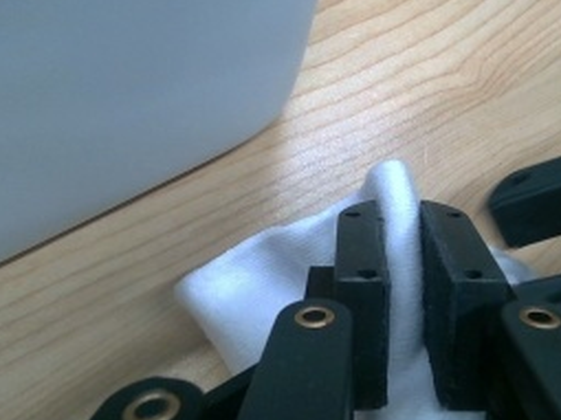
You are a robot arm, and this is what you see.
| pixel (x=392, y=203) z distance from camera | 125 millimetres. |
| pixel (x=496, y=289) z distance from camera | 74 millimetres. |
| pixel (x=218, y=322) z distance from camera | 153 millimetres. |
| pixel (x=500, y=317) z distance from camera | 68 millimetres. |
